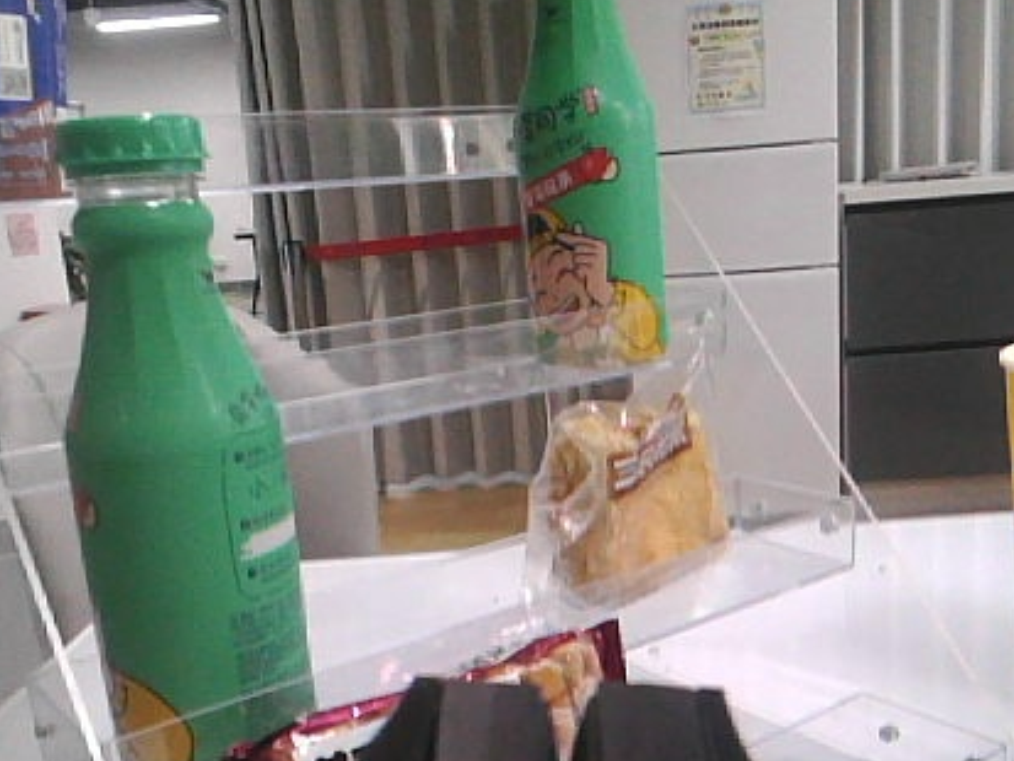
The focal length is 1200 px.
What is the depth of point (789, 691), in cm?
66.5
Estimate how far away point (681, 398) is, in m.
0.500
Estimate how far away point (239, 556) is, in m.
0.371
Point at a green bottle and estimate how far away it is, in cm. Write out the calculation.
Position in the image: (178, 452)
Opposite edges: (69, 464), (280, 432)
Span in the image = √((280 - 69)² + (464 - 432)²) = 213 px
Physical span ≈ 6.2 cm
Distance from the camera = focal length · physical span / span in the image = 1200 · 6.2 / 213 = 34.9 cm
